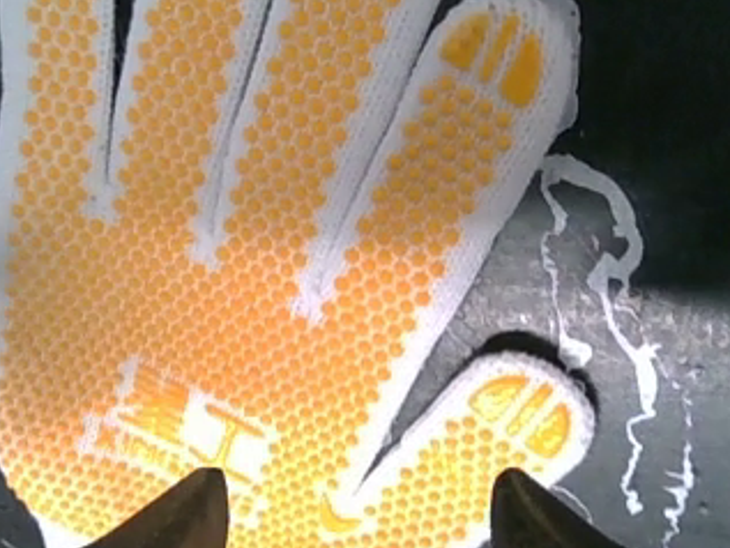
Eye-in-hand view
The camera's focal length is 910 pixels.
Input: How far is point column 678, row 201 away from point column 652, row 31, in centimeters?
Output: The straight-line distance between point column 678, row 201 and point column 652, row 31 is 3.1 cm.
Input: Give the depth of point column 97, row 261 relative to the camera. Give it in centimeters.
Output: The depth of point column 97, row 261 is 20.9 cm.
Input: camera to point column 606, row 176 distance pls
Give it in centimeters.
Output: Point column 606, row 176 is at a depth of 17.2 cm.
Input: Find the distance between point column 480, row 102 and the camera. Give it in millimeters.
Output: The range from the camera to point column 480, row 102 is 172 mm.
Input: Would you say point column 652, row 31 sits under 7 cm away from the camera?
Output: No.
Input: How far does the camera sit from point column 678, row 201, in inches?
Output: Along the camera's viewing axis, point column 678, row 201 is 6.7 in out.
